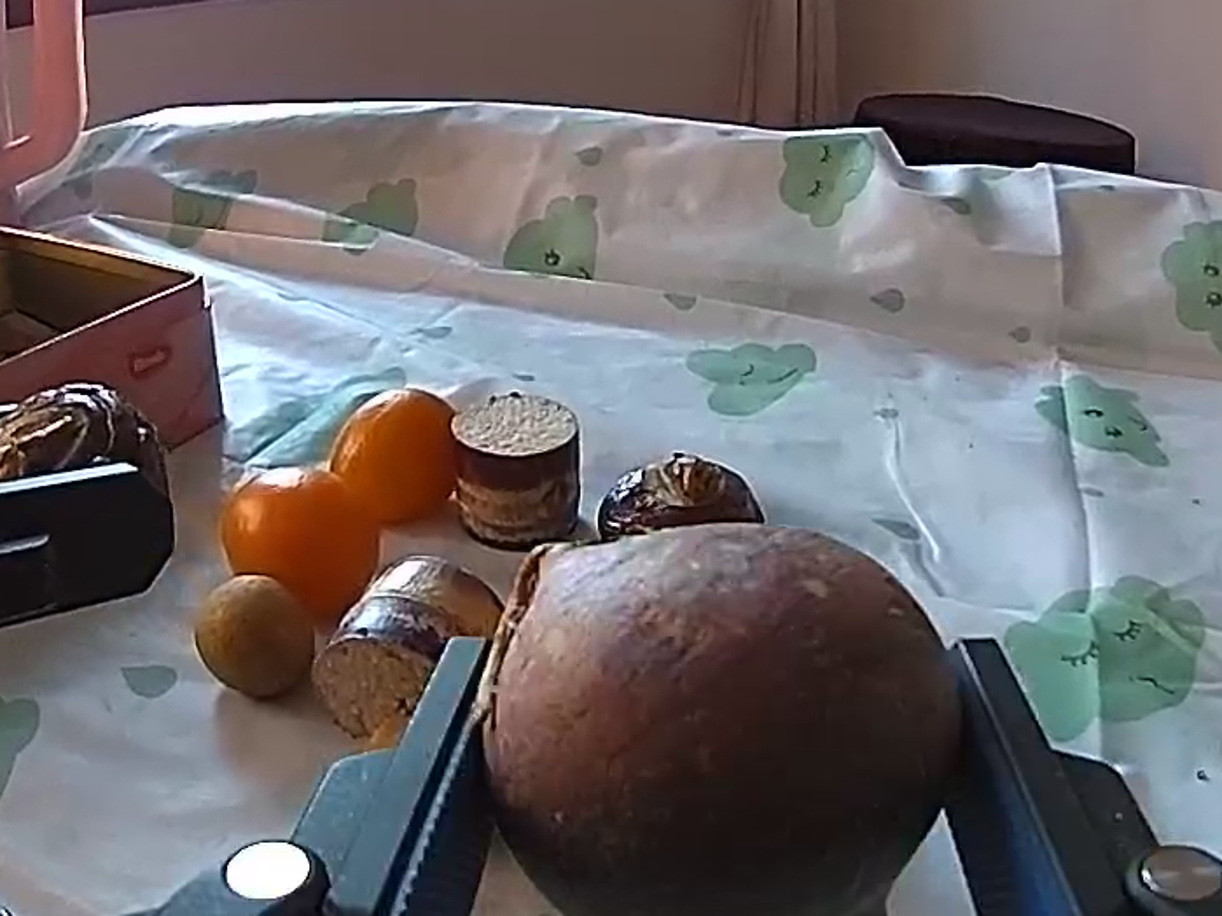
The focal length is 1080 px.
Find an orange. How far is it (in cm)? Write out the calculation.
Location: (397, 455)
Opposite edges: (386, 394), (401, 521)
Size in pixels = sqrt((401 - 386)^2 + (521 - 394)^2) = 128 px
Actual size ≈ 3.4 cm
Distance = focal length * actual size / size in pixels = 1080 * 3.4 / 128 = 28.7 cm
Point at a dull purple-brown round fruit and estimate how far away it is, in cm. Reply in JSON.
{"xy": [717, 731], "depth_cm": 8.6}
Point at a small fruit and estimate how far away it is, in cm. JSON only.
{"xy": [250, 630], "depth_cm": 20.2}
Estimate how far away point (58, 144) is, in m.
0.471
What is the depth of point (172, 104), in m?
1.296
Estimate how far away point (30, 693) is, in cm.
19.4
